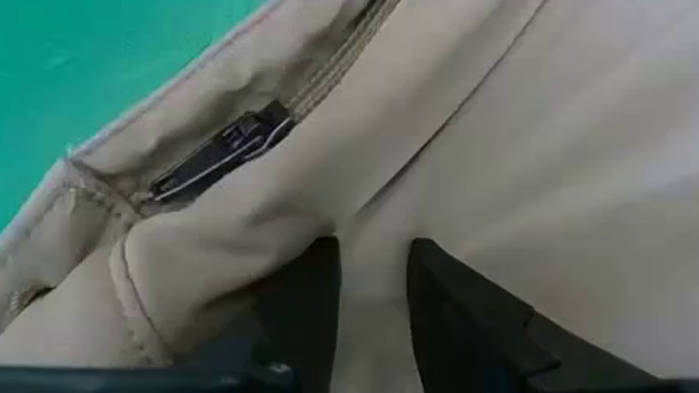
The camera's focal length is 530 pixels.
Q1. Does pixel (x=507, y=211) fall at a range of less than 30 cm from the camera? Return a boolean.
A1. true

Q2. Does pixel (x=327, y=376) fall at a range of less than 5 cm from the camera? Return a boolean.
A2. false

Q3. Does pixel (x=369, y=68) fall at a range of less than 5 cm from the camera? Return a boolean.
A3. false

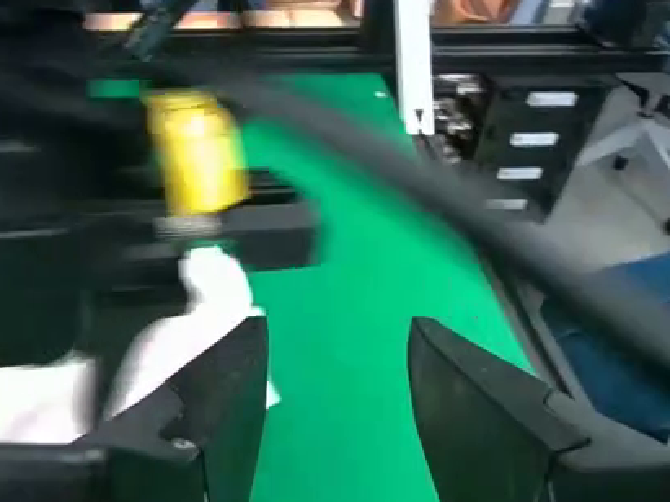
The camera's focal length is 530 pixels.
Q4. Does pixel (x=581, y=142) fall at a range of less than 30 cm from the camera? Return a boolean.
A4. false

Q5. Does pixel (x=320, y=387) fall at a range of less than 10 cm from the camera? Return a boolean.
A5. false

Q6. Does pixel (x=266, y=57) fall at a range of less than 30 cm from the camera? Return a boolean.
A6. false

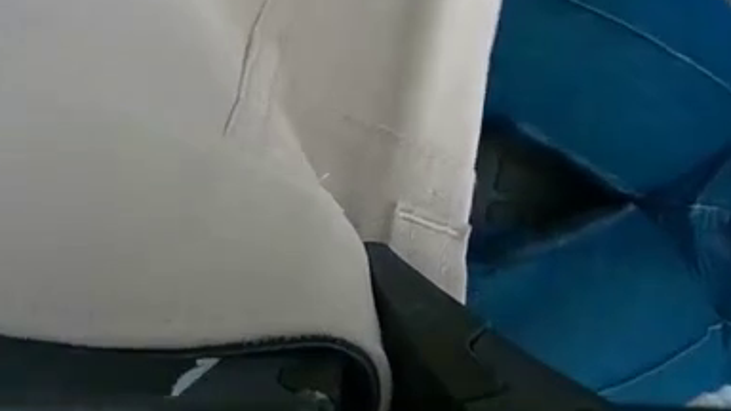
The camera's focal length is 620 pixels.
Q7. Does pixel (x=711, y=352) fall at a range of less than 30 cm from the camera? Return a boolean.
A7. false

Q8. Does pixel (x=537, y=122) fall at a range of less than 27 cm from the camera? Return a boolean.
A8. false

Q9. Does pixel (x=697, y=366) fall at a range of less than 100 cm from the camera? Return a boolean.
A9. true

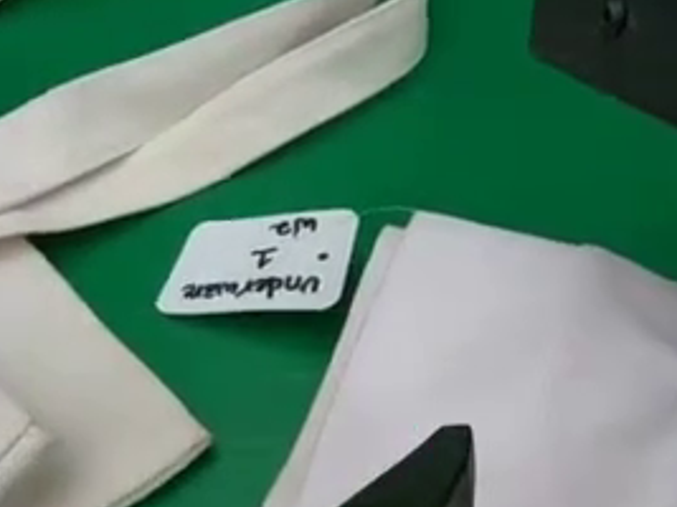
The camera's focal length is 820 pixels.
Q10. Does pixel (x=404, y=130) fall at a range of less than 60 cm from the camera? Return a boolean.
A10. true

Q11. Does pixel (x=295, y=107) fall at a range of less than 52 cm from the camera? Return a boolean.
A11. true

Q12. Does pixel (x=379, y=72) fall at a range of less than 20 cm from the camera? Return a boolean.
A12. false

